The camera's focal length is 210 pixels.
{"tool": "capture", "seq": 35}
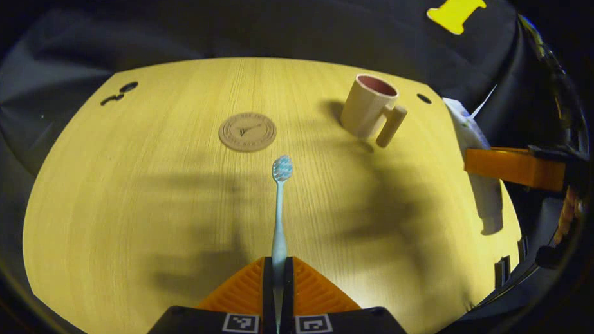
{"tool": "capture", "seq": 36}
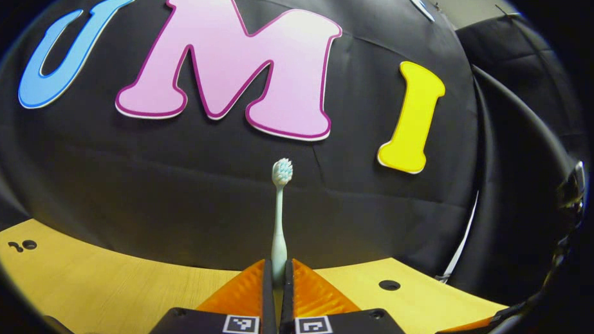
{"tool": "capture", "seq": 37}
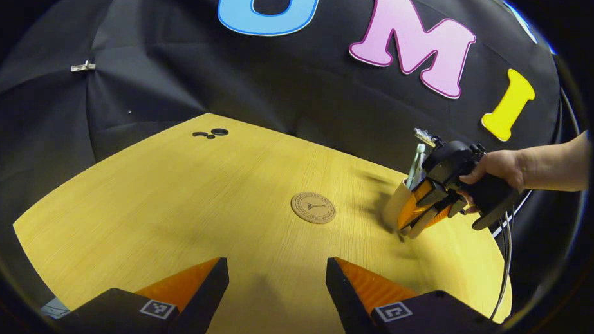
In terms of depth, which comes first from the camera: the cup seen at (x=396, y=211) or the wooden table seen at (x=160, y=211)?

The wooden table.

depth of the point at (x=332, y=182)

About 49.1 cm.

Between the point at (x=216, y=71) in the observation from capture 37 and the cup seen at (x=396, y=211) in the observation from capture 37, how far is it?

About 65.2 cm.

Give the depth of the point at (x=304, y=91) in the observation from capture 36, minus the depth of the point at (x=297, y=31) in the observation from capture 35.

-8.6 cm.

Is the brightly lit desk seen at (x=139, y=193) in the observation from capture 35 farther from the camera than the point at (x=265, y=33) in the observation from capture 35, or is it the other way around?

The point at (x=265, y=33) in the observation from capture 35.

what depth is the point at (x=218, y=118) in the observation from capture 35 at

About 32.7 cm.

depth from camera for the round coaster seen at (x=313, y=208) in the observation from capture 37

About 38.6 cm.

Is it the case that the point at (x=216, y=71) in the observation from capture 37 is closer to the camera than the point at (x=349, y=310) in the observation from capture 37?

No.

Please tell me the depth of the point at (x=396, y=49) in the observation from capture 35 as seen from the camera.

About 48.3 cm.

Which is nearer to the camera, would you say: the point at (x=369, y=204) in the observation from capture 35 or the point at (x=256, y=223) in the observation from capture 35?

The point at (x=256, y=223) in the observation from capture 35.

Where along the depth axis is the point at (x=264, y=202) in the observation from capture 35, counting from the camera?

About 24.4 cm.

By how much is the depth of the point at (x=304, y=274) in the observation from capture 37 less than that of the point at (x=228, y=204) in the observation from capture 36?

9.5 cm.

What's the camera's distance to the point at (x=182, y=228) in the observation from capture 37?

About 25.6 cm.

